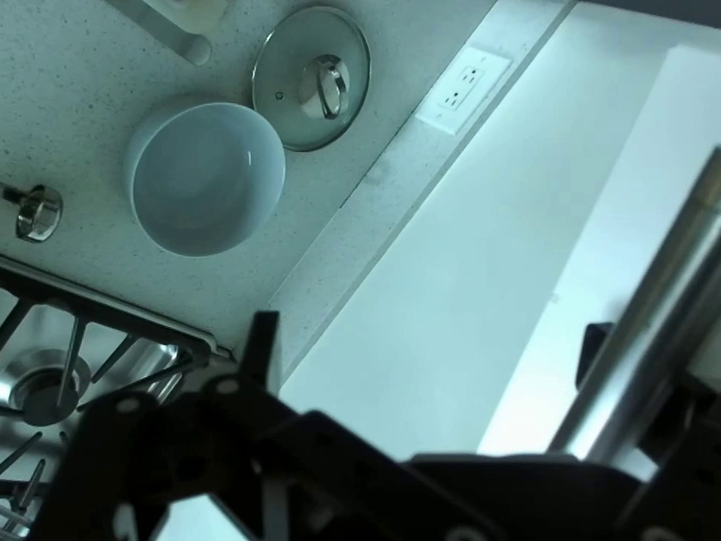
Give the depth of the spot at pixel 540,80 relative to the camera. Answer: The distance from the camera to the spot at pixel 540,80 is 28.7 inches.
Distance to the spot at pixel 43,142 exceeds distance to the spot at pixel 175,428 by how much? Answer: Measured from the camera, the spot at pixel 43,142 sits behind the spot at pixel 175,428 by 15.6 inches.
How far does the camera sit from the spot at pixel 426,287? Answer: The spot at pixel 426,287 is at a depth of 27.7 inches.
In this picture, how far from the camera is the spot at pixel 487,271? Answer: The image puts the spot at pixel 487,271 at a depth of 26.4 inches.
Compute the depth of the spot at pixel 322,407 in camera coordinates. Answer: The camera is separated from the spot at pixel 322,407 by 28.2 inches.
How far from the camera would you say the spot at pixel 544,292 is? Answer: As far as I can tell, the spot at pixel 544,292 is 24.8 inches from the camera.
